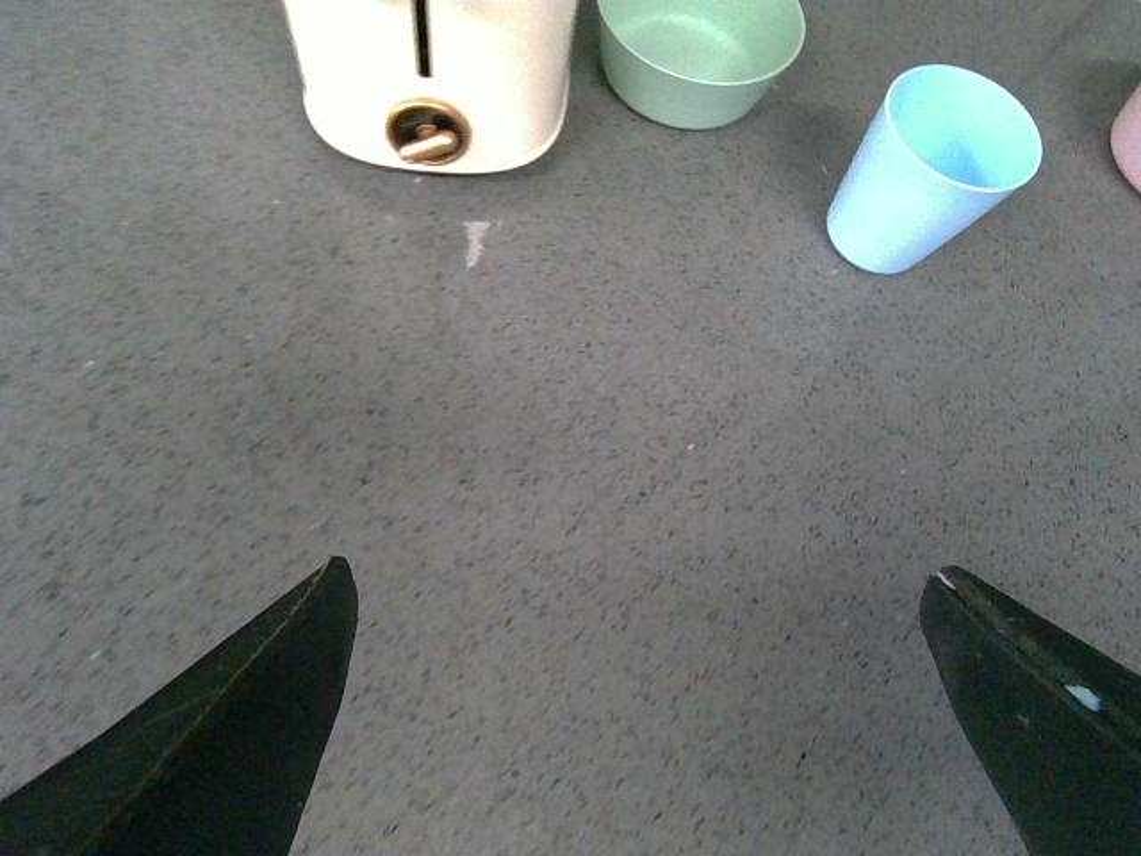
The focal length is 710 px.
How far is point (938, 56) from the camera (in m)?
0.48
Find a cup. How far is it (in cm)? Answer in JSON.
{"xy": [952, 143], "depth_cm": 36.5}
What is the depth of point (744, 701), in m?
0.29
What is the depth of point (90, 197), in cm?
34.5
